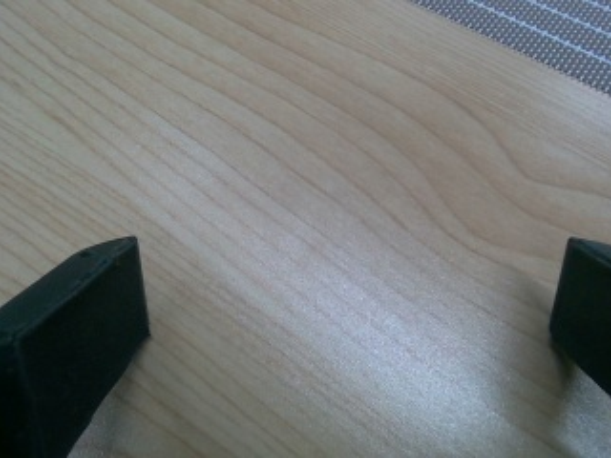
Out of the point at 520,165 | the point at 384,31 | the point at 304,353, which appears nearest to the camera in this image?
the point at 304,353

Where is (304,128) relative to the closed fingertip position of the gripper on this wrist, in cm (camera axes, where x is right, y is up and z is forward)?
(-1.0, 3.6, 0.9)

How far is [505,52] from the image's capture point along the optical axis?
0.134 meters

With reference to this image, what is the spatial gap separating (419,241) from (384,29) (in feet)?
0.259

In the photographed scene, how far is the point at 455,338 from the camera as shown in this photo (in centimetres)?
9.4

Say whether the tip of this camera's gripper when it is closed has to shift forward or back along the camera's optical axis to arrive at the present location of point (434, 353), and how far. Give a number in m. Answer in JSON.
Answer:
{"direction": "back", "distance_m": 0.020}

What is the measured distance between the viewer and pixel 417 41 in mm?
137

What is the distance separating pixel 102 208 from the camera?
0.362 feet

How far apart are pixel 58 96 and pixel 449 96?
4.75 inches

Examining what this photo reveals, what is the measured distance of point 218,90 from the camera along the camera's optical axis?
12.8 centimetres

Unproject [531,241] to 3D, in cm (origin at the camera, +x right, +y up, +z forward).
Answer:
(5.8, -0.3, 10.4)

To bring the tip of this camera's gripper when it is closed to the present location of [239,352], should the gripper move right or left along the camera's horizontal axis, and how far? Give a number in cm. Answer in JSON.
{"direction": "left", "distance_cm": 2.5}

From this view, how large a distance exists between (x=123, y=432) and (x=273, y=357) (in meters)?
0.034

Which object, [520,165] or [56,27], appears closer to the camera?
[520,165]

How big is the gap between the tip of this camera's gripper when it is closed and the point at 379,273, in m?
0.014

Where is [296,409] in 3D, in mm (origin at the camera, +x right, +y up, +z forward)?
(-2, -38, 88)

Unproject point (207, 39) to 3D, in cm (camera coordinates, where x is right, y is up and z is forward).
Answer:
(-3.3, 6.4, 13.9)

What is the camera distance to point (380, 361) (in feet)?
0.303

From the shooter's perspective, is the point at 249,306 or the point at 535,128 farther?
the point at 535,128

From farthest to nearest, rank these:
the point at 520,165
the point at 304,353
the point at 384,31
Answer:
the point at 384,31, the point at 520,165, the point at 304,353

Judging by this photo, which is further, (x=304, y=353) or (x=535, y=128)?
(x=535, y=128)

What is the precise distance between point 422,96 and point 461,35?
0.104ft

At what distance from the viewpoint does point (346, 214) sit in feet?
0.356

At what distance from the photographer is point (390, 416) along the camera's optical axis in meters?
0.087

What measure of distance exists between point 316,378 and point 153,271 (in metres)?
0.047

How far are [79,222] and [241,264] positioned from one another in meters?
0.045

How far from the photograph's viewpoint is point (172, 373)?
0.300ft
